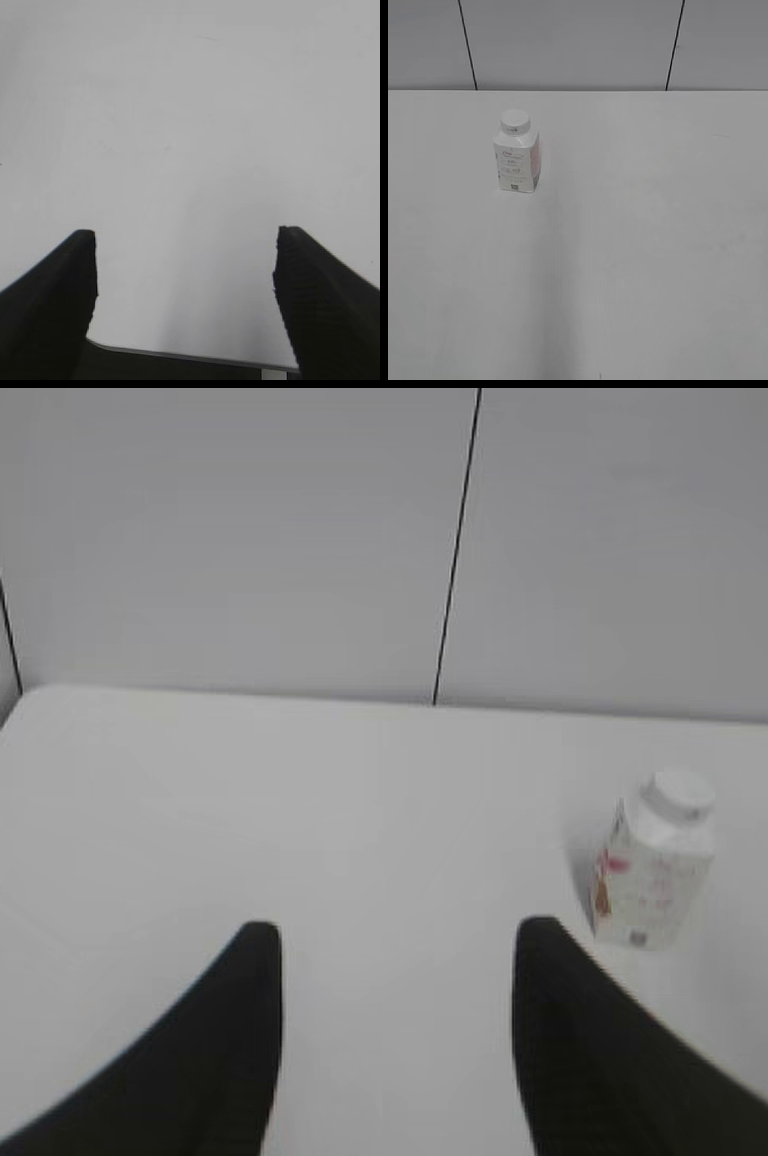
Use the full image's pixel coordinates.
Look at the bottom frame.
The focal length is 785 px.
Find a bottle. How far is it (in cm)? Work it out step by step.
Pixel: (652, 882)
Edge pixels: (622, 941), (688, 772)
Size in the image = √((688 − 622)² + (941 − 772)²) = 181 px
True size ≈ 11.1 cm
Depth = focal length × true size / size in the image = 785 × 11.1 / 181 = 48.1 cm
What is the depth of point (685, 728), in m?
0.687
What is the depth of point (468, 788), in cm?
59.9
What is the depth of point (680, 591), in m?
0.643
